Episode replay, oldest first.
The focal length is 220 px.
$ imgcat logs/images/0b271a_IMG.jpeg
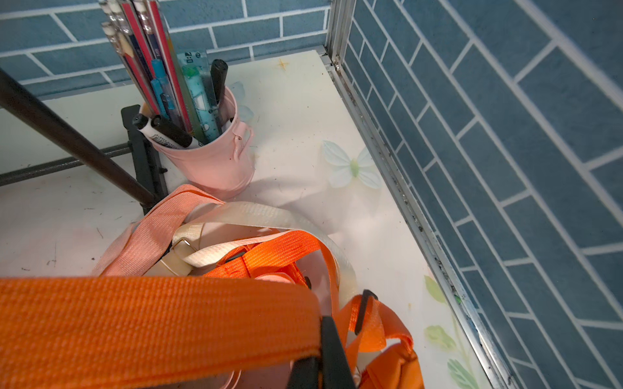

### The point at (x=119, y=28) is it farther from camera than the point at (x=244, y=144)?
Nope

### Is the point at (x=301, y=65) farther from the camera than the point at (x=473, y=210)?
Yep

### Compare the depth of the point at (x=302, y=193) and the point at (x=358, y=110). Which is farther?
The point at (x=358, y=110)

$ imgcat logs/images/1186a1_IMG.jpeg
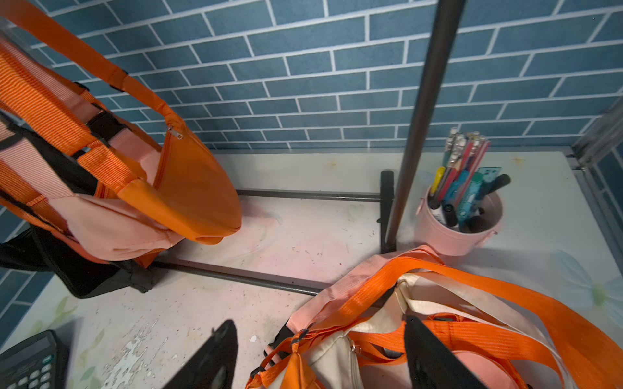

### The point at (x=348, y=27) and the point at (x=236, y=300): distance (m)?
0.49 m

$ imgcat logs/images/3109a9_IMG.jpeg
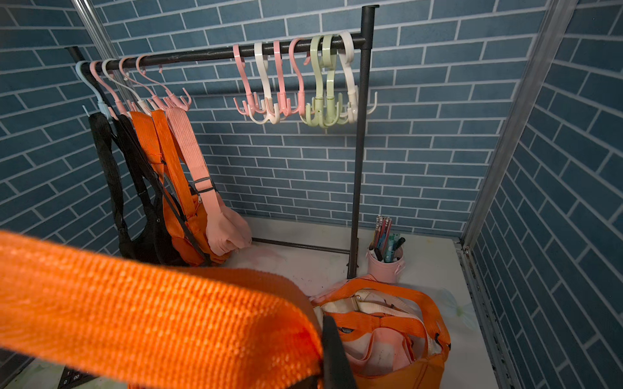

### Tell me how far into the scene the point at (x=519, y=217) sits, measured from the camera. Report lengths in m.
0.54 m

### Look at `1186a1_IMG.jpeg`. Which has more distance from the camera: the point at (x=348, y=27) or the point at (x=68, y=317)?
The point at (x=68, y=317)

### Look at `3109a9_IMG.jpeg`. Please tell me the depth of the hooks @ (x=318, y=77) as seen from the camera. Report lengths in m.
0.37 m

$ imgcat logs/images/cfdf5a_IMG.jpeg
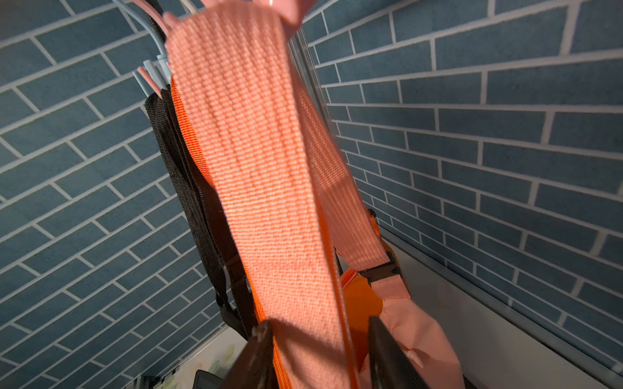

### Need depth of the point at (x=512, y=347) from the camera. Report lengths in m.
0.35 m

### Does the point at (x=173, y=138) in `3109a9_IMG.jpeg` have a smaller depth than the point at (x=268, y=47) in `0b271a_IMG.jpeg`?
Nope

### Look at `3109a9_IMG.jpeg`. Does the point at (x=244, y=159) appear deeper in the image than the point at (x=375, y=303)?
Yep

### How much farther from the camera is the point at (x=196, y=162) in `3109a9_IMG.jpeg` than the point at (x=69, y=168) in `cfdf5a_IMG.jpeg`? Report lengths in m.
0.12 m

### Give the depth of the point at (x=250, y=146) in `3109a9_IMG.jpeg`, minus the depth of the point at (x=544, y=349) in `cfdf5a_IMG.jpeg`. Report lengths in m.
0.49 m

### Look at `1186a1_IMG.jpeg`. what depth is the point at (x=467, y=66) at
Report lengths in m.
0.37 m

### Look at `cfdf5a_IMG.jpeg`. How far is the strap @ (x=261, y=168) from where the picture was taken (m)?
0.07 m

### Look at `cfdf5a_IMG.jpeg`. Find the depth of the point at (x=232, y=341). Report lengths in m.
0.54 m

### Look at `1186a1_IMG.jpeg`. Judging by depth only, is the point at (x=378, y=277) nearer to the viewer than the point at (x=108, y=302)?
Yep

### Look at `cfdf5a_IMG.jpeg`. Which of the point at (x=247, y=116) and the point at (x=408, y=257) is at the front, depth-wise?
The point at (x=247, y=116)

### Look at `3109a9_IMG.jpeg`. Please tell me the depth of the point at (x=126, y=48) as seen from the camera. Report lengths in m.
0.71 m

